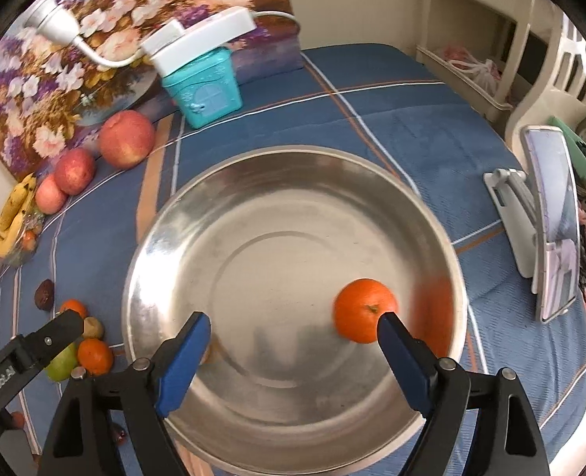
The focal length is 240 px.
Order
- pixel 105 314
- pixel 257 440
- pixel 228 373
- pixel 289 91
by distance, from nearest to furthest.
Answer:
1. pixel 257 440
2. pixel 228 373
3. pixel 105 314
4. pixel 289 91

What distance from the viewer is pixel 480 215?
16.2 cm

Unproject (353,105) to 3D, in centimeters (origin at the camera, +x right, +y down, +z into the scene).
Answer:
(6.7, -14.9, 23.4)

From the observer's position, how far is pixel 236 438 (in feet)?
0.364

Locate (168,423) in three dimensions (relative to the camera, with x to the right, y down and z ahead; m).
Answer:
(-0.079, 0.115, 0.102)

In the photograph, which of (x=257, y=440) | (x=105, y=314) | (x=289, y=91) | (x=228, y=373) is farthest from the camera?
(x=289, y=91)

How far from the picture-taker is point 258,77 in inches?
11.23

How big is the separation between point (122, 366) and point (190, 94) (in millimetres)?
276

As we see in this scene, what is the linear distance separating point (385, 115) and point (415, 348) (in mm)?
234

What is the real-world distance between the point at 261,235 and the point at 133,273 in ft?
0.343

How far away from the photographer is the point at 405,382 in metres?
0.071

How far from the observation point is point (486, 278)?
14.1cm

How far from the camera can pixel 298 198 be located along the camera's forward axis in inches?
7.32

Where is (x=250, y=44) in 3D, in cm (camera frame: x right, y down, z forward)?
(-5.6, -25.9, 24.1)

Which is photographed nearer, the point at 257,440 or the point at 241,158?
the point at 257,440

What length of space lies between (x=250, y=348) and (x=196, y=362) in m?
0.068

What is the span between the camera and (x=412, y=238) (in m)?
0.147

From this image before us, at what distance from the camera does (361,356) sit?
13.7 cm

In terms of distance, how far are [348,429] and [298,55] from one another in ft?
1.343

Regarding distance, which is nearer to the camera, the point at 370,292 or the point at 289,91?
the point at 370,292

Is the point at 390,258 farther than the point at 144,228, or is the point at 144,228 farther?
the point at 144,228

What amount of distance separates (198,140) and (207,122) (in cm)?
3.4

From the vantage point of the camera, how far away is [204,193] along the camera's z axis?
177 millimetres
